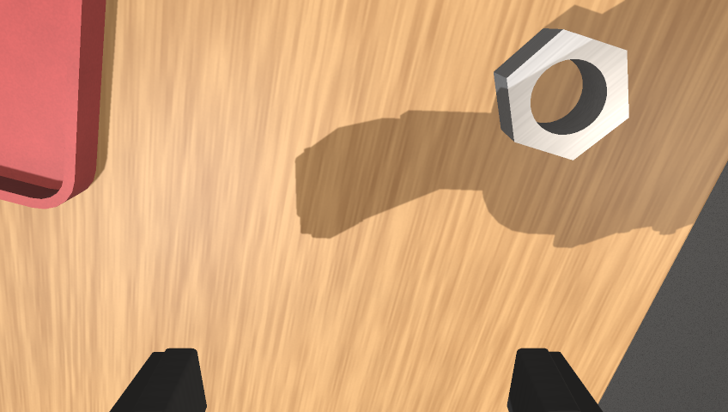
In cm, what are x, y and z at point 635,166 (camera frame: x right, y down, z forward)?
(9.0, -1.3, 15.4)

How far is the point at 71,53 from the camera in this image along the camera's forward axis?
0.444ft

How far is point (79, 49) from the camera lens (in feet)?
0.442

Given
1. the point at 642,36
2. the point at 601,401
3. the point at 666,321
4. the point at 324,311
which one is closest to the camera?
the point at 642,36

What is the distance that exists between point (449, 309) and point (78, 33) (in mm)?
152

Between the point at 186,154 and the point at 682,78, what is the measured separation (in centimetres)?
16.1

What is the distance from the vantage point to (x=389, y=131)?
153 millimetres

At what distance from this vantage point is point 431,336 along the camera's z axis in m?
0.182

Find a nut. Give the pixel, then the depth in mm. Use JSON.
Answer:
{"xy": [592, 103], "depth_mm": 137}

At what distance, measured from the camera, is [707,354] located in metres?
1.274

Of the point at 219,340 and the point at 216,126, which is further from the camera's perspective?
the point at 219,340

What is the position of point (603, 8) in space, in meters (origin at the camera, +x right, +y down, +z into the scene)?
(0.071, -0.058, 0.136)

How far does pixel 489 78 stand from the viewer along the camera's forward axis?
145 mm

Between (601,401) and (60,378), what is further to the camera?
(601,401)

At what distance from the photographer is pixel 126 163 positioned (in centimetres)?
16.0

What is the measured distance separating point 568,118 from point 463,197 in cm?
4.1

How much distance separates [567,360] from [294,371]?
0.110 m

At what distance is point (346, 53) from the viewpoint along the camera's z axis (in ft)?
0.472
